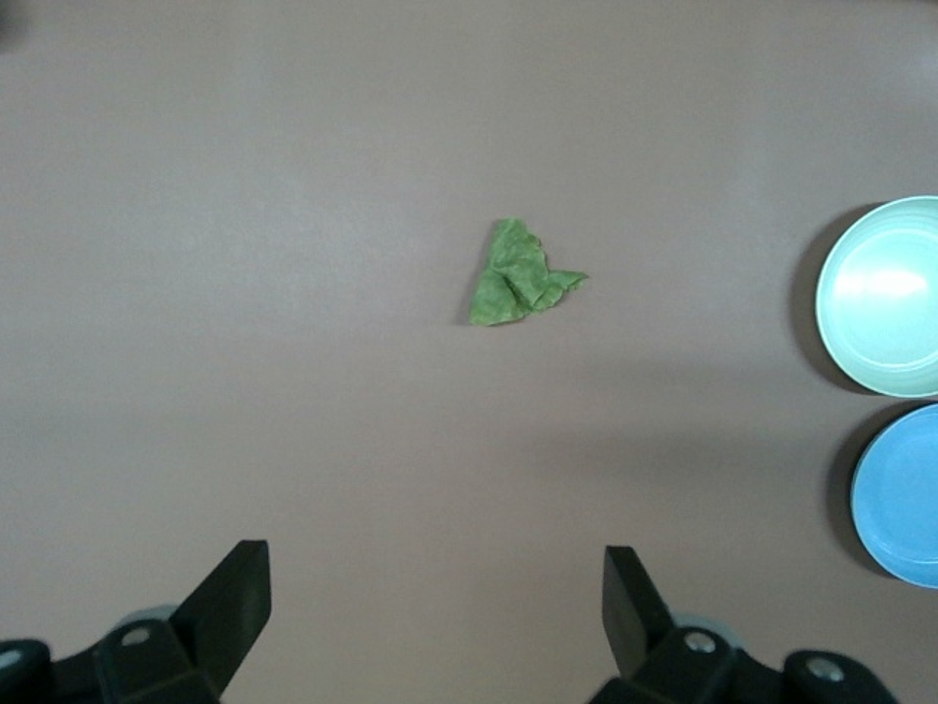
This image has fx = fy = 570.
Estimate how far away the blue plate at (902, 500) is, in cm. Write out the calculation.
Physical size ≈ 16.4 cm
Edge pixels: (894, 421), (894, 575)
Size in the image = 575 - 421 = 154 px
Depth = focal length × physical size / size in the image = 570 × 16.4 / 154 = 60.7 cm
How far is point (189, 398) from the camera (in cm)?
60.8
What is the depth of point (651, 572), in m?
0.616
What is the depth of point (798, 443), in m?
0.600
